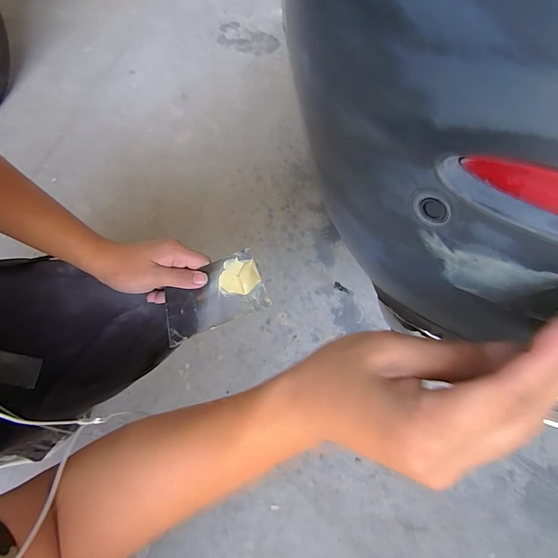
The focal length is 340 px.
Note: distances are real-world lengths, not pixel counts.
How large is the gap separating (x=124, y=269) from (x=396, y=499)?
53.0 centimetres

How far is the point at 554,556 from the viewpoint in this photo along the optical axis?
0.52m

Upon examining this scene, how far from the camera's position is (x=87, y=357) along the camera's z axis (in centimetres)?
38.3

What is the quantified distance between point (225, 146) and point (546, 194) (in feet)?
3.16

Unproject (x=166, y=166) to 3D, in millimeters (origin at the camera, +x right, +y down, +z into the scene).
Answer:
(-314, -315, 957)

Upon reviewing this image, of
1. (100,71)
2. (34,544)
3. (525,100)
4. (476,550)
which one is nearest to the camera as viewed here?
(525,100)

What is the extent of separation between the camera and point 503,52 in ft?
0.40

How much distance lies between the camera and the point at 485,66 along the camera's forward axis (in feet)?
0.41

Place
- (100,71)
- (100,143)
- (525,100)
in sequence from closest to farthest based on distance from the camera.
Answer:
(525,100) → (100,143) → (100,71)

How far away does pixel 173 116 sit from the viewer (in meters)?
1.09

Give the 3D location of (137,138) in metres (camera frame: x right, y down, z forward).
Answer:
(-0.424, -0.422, 1.025)

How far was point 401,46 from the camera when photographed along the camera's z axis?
0.14 m

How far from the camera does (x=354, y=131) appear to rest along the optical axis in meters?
0.19

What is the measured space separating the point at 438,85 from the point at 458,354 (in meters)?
0.12

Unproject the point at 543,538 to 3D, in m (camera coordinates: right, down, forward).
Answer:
(0.403, 0.395, 0.522)

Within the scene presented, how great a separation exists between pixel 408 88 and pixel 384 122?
0.02 m

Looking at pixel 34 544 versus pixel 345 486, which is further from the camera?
pixel 345 486

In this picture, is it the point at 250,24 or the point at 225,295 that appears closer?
the point at 225,295

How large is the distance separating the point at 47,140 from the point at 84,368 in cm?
96.6

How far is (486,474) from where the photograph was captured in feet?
1.82

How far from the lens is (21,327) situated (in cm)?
37.1

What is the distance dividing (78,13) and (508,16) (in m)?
1.88

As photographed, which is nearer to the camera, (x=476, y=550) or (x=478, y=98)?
(x=478, y=98)
